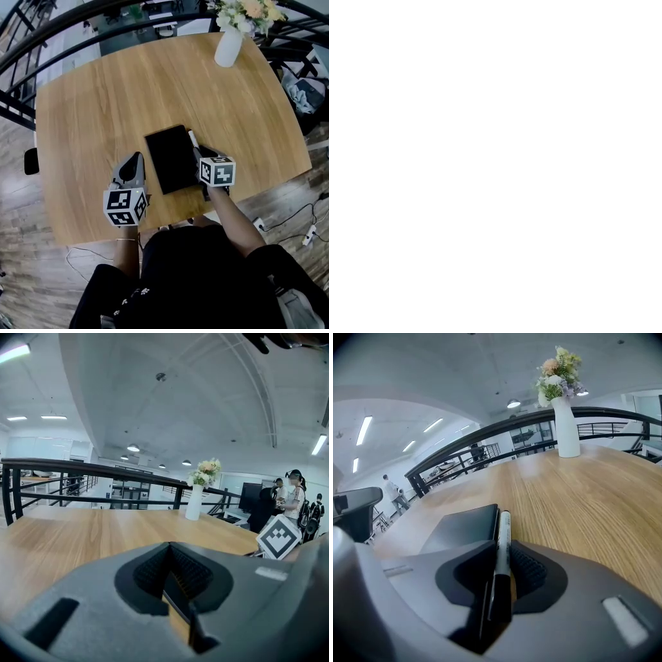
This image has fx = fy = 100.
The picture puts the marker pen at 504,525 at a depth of 0.130 m.
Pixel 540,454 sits 0.484 m from the camera.
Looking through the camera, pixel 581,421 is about 3.213 m away.
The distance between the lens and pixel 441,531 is 0.176 m.
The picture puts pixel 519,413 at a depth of 4.338 m.
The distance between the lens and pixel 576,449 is 0.286 m.
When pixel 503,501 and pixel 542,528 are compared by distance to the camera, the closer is pixel 542,528.
